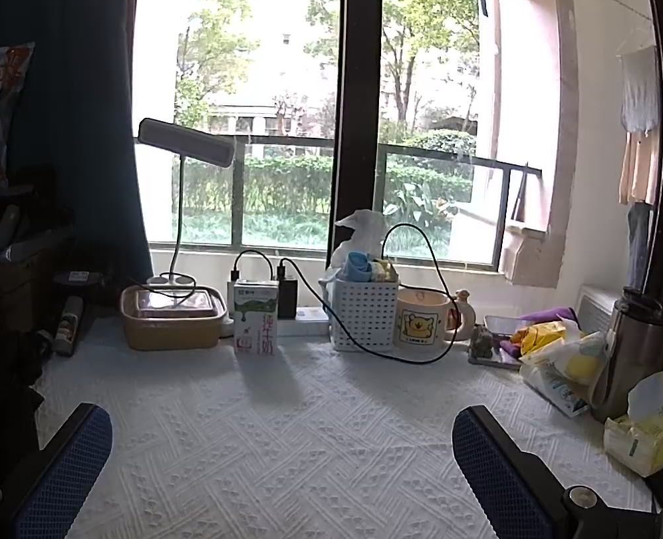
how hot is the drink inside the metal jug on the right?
can't tell from a photo
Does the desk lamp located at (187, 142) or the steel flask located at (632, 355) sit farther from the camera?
The farther one is the desk lamp.
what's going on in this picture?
a table with a pale textured cloth sits by a window looking out on greenery, with a lamp, a lidded container, a carton, a basket, a mug and a metal jug along the back and right side, and two dark gripper fingers in front.
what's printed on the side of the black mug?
the mug is actually cream coloured, and it has a cartoon animal face on it.
